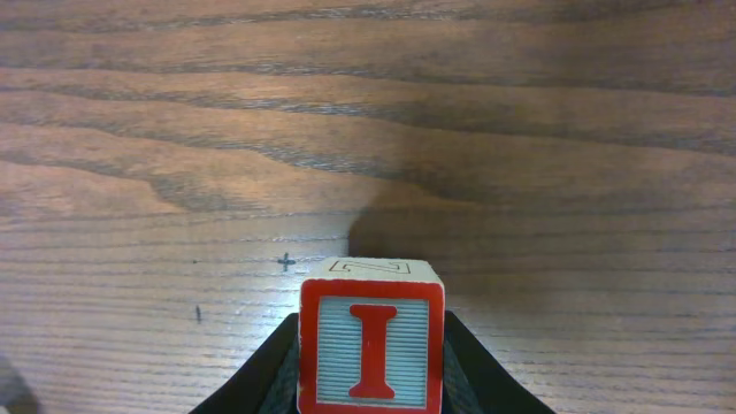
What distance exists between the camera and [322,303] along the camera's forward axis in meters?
0.08

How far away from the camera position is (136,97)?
0.13 m

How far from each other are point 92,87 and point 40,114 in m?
0.02

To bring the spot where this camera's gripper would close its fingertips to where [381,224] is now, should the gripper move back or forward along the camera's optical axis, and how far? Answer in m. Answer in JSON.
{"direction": "forward", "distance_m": 0.022}

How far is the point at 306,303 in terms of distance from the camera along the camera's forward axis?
76 millimetres

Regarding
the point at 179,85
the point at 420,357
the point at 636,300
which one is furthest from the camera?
the point at 179,85

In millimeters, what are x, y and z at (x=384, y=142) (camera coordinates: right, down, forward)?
(6, -19, 115)

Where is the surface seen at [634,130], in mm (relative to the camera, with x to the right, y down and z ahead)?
(75, -21, 103)

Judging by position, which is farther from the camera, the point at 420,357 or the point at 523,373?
the point at 523,373

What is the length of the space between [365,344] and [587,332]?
0.07 m

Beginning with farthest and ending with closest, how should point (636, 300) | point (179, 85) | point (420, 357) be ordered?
point (179, 85) → point (636, 300) → point (420, 357)

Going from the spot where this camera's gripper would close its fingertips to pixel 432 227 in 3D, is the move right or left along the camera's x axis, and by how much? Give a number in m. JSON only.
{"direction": "right", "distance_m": 0.021}

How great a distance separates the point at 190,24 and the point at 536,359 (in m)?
0.15

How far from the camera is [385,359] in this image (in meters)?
0.07

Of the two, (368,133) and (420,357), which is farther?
(368,133)

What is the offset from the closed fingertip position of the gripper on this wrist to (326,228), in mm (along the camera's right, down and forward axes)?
(-12, -27, 25)

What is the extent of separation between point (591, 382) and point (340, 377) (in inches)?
3.19

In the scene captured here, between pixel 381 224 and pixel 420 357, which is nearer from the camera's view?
pixel 420 357

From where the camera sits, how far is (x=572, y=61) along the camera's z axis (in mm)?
105

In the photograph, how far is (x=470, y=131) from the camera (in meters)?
0.11

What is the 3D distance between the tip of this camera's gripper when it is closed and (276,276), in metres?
0.04

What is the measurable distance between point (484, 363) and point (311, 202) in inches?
2.81

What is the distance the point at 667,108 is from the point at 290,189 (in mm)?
111

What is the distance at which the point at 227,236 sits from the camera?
0.13 meters

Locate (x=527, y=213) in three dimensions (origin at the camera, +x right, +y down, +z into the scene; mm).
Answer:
(48, 2, 109)

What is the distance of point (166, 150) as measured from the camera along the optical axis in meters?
0.13

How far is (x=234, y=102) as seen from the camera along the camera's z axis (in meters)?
0.12
